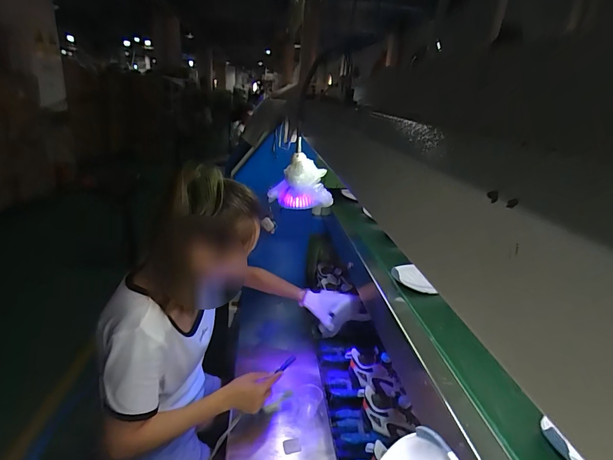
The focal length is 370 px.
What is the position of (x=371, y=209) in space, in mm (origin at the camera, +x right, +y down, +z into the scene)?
(199, -62, 1123)

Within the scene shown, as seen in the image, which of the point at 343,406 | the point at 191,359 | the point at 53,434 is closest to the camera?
the point at 191,359

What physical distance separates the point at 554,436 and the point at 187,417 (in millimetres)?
662

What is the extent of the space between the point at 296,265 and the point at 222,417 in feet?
2.136

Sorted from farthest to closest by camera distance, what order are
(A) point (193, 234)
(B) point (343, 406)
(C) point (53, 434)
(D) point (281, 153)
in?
(C) point (53, 434) > (D) point (281, 153) > (B) point (343, 406) > (A) point (193, 234)

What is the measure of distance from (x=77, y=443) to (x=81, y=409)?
0.111 meters

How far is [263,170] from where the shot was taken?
123.6 centimetres

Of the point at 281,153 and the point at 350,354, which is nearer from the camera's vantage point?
the point at 350,354

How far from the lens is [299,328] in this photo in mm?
1432

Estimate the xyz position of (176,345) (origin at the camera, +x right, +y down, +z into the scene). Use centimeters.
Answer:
(-28.2, 25.0, 79.8)

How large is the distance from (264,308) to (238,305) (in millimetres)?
100

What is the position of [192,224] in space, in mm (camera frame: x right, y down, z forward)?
(-227, -11, 733)

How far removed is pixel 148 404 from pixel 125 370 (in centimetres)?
7.9

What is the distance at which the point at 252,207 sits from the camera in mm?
765

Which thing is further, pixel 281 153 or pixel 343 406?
pixel 281 153

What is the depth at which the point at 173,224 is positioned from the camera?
29.70 inches

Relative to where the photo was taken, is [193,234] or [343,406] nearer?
[193,234]

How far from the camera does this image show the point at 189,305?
729mm

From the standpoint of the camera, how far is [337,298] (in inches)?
43.62

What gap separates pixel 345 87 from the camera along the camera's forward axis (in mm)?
622

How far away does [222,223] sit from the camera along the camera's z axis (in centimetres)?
72.3

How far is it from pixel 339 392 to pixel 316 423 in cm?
16.7

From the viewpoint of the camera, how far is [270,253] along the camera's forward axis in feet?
4.980
